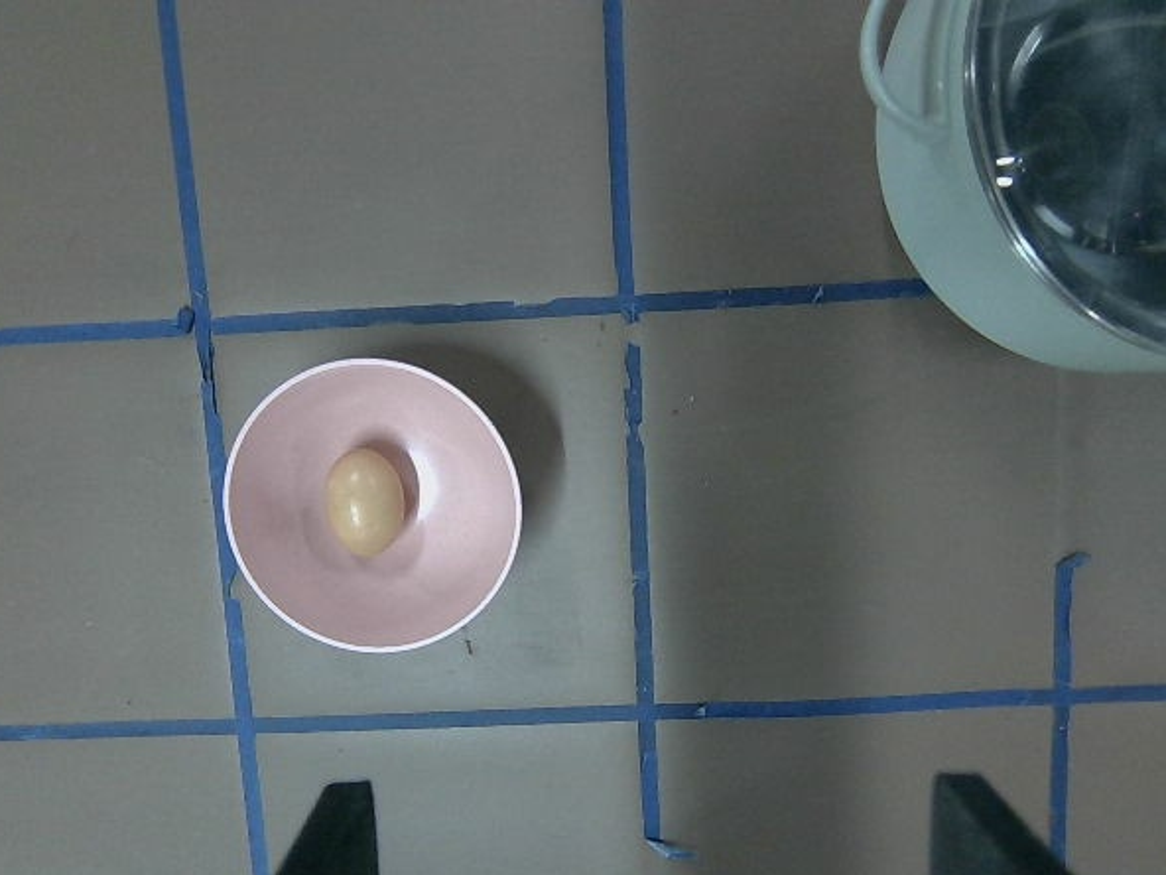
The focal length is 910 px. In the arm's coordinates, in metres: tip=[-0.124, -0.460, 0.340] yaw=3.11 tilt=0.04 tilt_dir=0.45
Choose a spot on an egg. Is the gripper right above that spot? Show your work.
Egg: at (363, 483)
Where the gripper would land: (623, 496)
Offset right in the picture ≈ -0.138 m
Offset up in the picture ≈ 0.014 m
Picture right, in the arm's axes = (cos(yaw), sin(yaw)) = (cos(3.11), sin(3.11)) = (-1.000, 0.032)
Picture up, in the arm's axes = (-sin(yaw), cos(yaw)) = (-0.032, -1.000)
Move = offset right · picture right + offset up · picture up = -0.138 · (-1.000, 0.032) + 0.014 · (-0.032, -1.000) = (0.138, -0.018) m
Goal = tip + move = (-0.124, -0.460) + (0.138, -0.018) = (0.014, -0.478) m
Distance to move = √(0.138² + (-0.018)²) = 0.139 m
Lined up (within 0.02 m)? 0.139 ≥ 0.02, so no
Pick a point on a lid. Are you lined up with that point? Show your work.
Lid: at (1080, 87)
Where the gripper would land: (623, 496)
Offset right in the picture ≈ 0.218 m
Offset up in the picture ≈ 0.201 m
Picture right, in the arm's axes = (cos(yaw), sin(yaw)) = (cos(3.11), sin(3.11)) = (-1.000, 0.032)
Picture up, in the arm's axes = (-sin(yaw), cos(yaw)) = (-0.032, -1.000)
Move = offset right · picture right + offset up · picture up = 0.218 · (-1.000, 0.032) + 0.201 · (-0.032, -1.000) = (-0.224, -0.194) m
Goal = tip + move = (-0.124, -0.460) + (-0.224, -0.194) = (-0.348, -0.654) m
Distance to move = √((-0.224)² + (-0.194)²) = 0.296 m
Lined up (within 0.02 m)? 0.296 ≥ 0.02, so no
